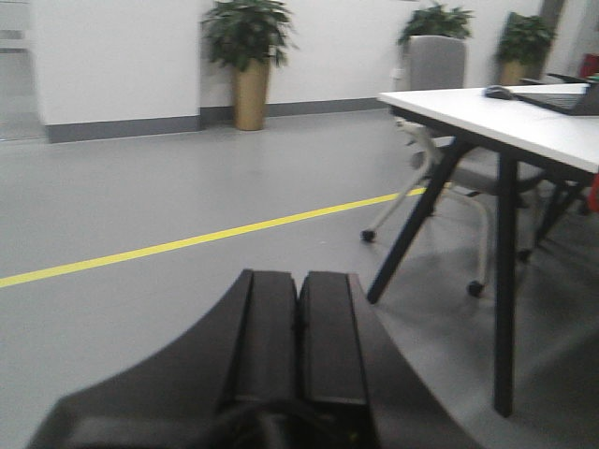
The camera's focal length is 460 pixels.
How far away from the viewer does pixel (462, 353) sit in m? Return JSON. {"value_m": 1.44}
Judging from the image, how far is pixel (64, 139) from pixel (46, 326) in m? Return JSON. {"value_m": 1.73}
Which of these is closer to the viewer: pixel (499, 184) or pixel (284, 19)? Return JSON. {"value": "pixel (499, 184)"}
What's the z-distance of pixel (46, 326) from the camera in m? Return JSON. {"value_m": 1.46}
